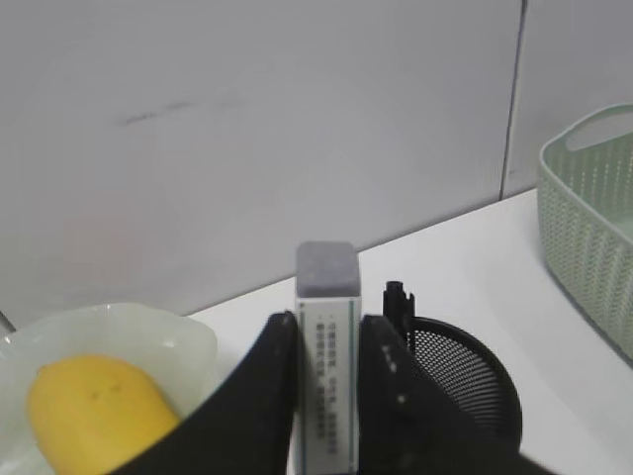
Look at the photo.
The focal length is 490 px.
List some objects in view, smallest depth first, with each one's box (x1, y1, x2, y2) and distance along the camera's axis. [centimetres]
black mesh cup: [384, 282, 522, 450], 22.0 cm
yellow fruit: [27, 354, 179, 475], 25.8 cm
translucent white bowl: [0, 304, 219, 475], 28.7 cm
light green plastic basket: [538, 105, 633, 358], 37.0 cm

